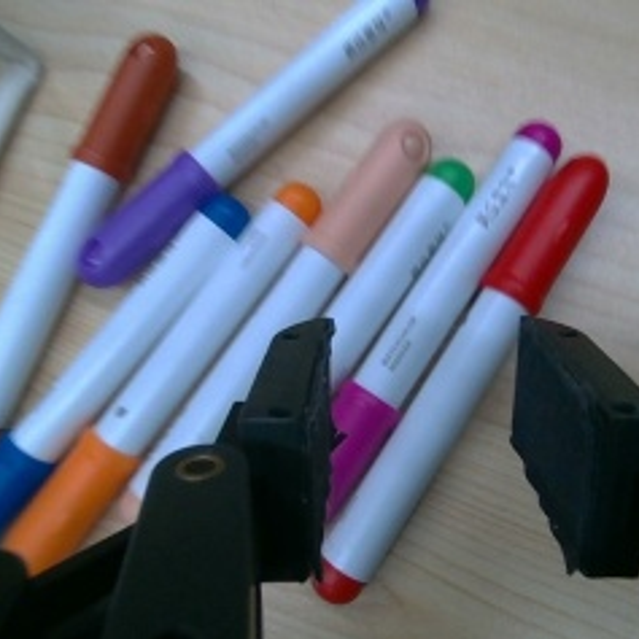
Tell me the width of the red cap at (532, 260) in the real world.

1.5 centimeters

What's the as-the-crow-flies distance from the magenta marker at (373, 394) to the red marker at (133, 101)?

11.4 centimeters

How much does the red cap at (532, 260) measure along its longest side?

4.4 centimeters

